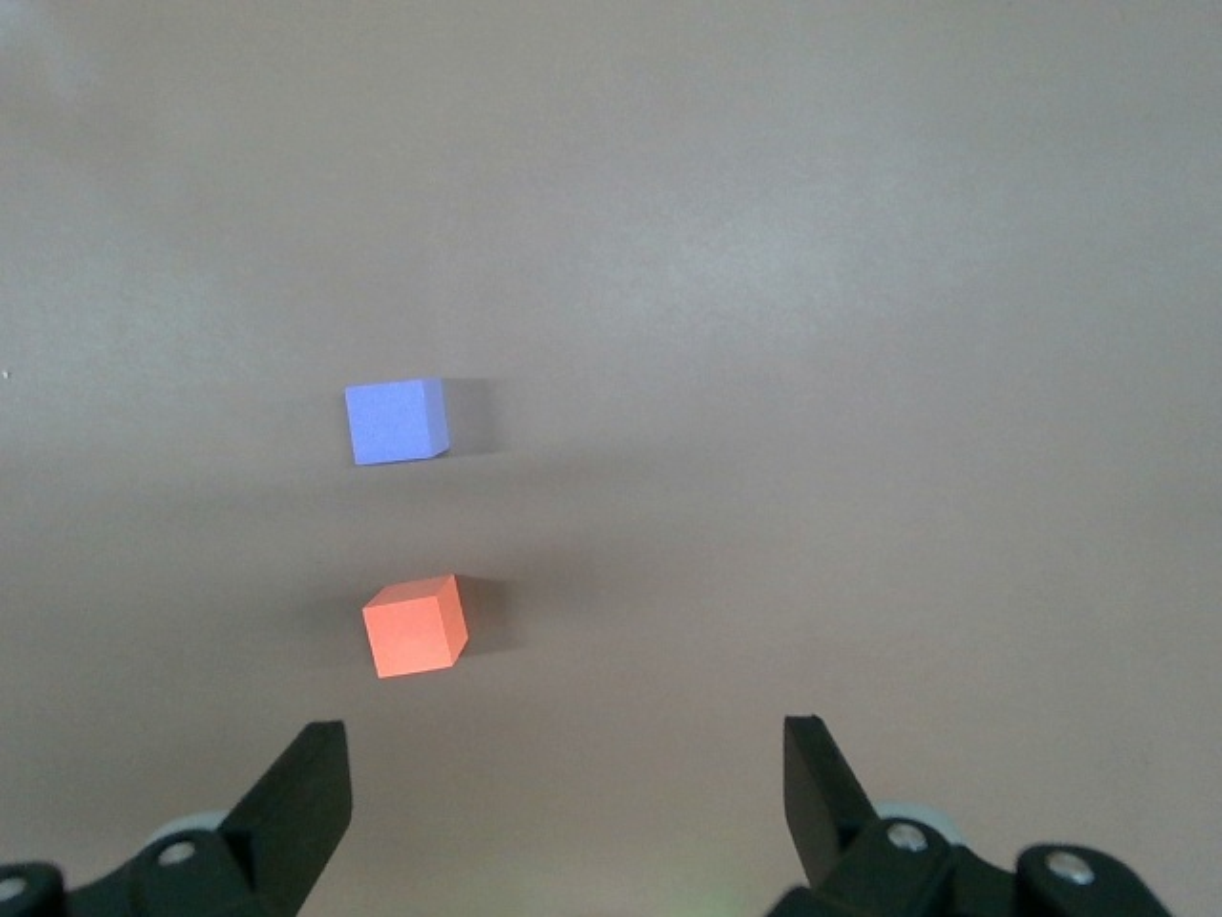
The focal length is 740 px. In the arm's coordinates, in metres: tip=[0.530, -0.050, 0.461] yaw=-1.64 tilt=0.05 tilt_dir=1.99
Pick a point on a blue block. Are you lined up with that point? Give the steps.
Blue block: at (396, 419)
Where the gripper would land: (622, 455)
Offset right in the image ≈ -0.168 m
Offset up in the image ≈ 0.038 m
Image right, in the arm's axes = (cos(yaw), sin(yaw)) = (cos(-1.64), sin(-1.64)) = (-0.069, -0.998)
Image up, in the arm's axes = (-sin(yaw), cos(yaw)) = (0.998, -0.069)
Move = offset right × image right + offset up × image up = -0.168 × (-0.069, -0.998) + 0.038 × (0.998, -0.069) = (0.050, 0.165) m
Goal = tip + move = (0.530, -0.050) + (0.050, 0.165) = (0.580, 0.115) m
Length of the move = √(0.050² + 0.165²) = 0.172 m
Lined up (within 0.02 m)? 0.172 ≥ 0.02, so no
